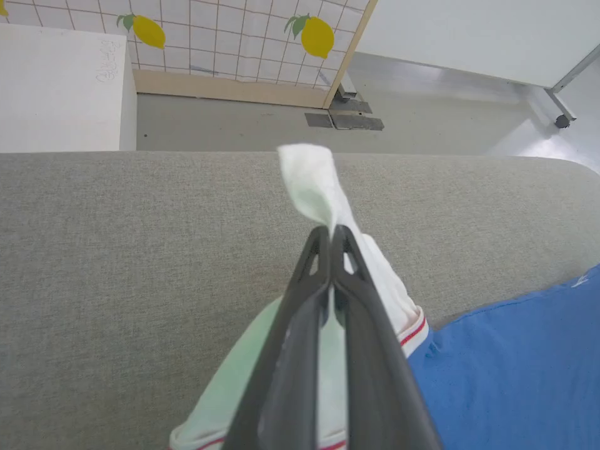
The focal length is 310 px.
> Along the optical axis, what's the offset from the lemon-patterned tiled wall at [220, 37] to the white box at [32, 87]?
-5.7 inches.
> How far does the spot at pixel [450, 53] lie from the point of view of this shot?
39.0 inches.
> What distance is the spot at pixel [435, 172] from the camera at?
13.0 inches.
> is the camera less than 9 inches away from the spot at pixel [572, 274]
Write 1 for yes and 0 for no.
0
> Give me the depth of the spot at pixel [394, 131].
35.9 inches.
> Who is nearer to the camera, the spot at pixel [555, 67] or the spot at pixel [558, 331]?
The spot at pixel [558, 331].
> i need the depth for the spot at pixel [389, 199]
11.0 inches.
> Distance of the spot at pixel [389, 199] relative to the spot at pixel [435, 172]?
3.6 inches.
